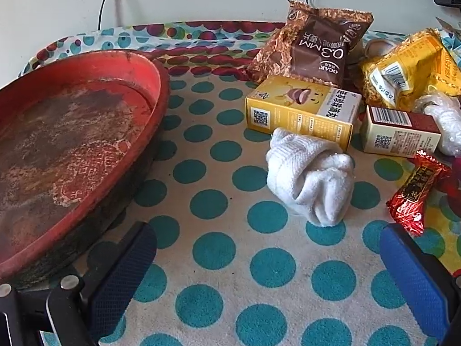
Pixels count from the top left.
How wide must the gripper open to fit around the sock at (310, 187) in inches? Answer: 2
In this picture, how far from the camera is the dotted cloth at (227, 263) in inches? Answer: 6
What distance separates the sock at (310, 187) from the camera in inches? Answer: 6
